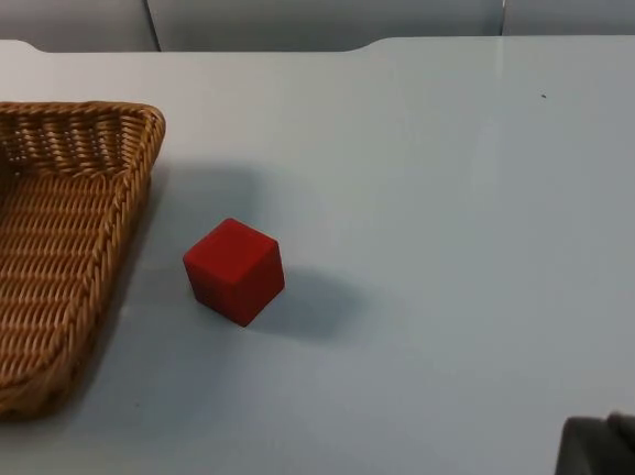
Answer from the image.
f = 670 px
The width across the cube works out to 2.9 inches.
From the lens, the cube is about 18.2 inches away.
